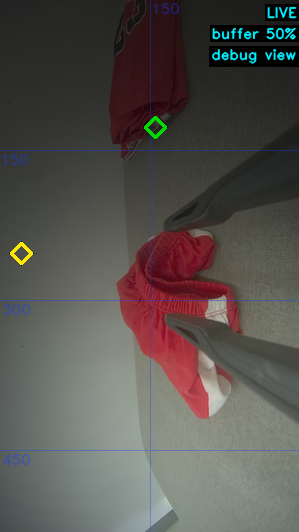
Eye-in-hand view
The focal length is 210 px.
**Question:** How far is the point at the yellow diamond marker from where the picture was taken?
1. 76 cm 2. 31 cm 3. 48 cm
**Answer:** 3

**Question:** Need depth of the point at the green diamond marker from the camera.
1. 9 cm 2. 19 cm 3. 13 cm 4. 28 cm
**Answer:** 4

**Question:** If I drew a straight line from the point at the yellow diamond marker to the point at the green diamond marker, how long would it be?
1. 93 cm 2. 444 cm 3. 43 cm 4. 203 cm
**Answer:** 3

